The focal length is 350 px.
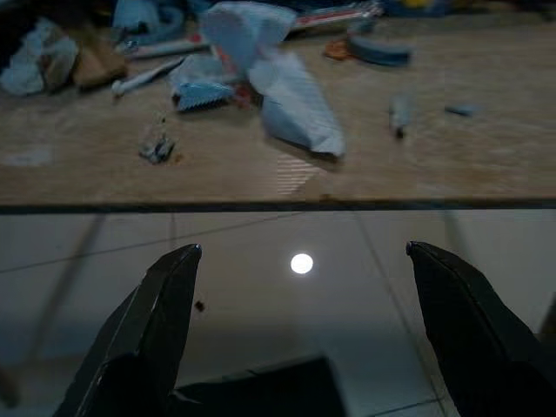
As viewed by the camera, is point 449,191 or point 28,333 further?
point 28,333

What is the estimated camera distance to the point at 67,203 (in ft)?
0.665

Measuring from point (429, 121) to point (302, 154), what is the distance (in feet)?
0.289

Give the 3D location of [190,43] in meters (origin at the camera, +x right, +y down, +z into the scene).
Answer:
(-0.075, -0.142, 0.300)

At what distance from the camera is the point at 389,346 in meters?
0.847

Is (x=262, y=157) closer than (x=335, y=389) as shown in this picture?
Yes

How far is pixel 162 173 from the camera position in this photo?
21.2 cm

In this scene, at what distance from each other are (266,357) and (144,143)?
0.757m

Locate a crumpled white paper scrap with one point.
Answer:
(283,90)

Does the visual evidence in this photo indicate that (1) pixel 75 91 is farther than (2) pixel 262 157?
Yes

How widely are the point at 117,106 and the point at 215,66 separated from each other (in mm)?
78

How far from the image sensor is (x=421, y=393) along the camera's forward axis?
2.554 ft

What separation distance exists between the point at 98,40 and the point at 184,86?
0.121 metres

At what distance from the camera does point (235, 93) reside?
250mm

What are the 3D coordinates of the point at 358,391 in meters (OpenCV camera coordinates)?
(0.182, 0.416, 0.794)

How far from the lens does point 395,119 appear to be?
0.229 m

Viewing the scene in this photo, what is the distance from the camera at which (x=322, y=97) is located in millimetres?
247

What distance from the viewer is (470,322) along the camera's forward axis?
2.93 inches
